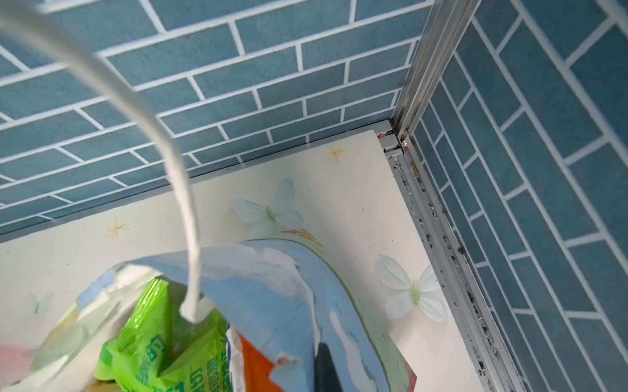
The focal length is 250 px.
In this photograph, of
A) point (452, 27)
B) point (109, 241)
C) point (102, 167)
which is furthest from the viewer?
point (109, 241)

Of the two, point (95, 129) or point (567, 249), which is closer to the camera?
point (567, 249)

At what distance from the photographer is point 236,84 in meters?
0.32

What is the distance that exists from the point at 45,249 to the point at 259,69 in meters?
0.44

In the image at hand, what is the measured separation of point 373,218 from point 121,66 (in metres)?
0.35

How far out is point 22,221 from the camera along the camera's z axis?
403 millimetres

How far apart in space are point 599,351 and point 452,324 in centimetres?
13.7

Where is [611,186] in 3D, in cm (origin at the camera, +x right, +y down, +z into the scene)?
(24.2, -0.8, 20.9)

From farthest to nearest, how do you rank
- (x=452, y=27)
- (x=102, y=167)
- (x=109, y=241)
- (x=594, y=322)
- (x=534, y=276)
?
(x=109, y=241), (x=102, y=167), (x=452, y=27), (x=534, y=276), (x=594, y=322)

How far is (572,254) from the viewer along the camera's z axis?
0.24 meters

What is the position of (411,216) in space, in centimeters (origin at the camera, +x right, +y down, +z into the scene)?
(15.7, 3.2, 40.6)

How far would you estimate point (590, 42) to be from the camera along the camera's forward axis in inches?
8.05

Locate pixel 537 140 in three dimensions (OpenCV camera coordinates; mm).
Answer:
(223, -51, 257)

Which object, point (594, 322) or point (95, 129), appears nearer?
point (594, 322)

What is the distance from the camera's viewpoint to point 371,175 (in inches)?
16.61

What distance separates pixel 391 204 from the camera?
404 mm

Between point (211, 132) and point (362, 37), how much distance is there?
23.2 cm

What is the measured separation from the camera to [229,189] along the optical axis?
42.1 cm

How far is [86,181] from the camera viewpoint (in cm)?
37.4

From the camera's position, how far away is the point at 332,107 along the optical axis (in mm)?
407

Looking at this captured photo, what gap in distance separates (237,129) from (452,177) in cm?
33.8

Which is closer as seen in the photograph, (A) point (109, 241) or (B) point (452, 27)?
(B) point (452, 27)

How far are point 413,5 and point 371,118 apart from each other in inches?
7.02
